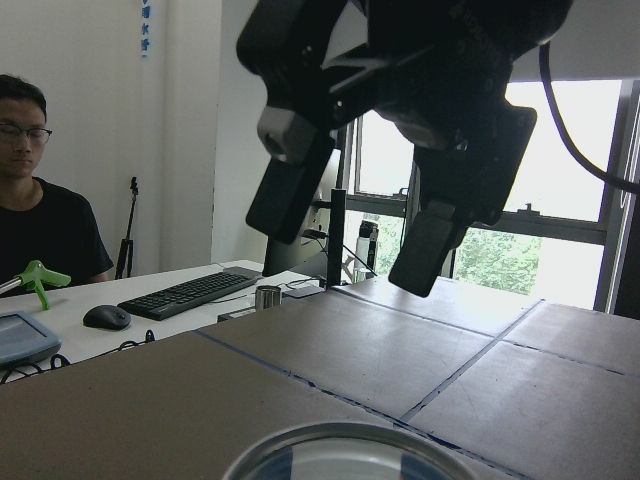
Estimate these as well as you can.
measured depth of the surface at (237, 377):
64.4 cm
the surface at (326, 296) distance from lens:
108.4 cm
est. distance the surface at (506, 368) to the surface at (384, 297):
39.9 cm
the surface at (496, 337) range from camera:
89.3 cm
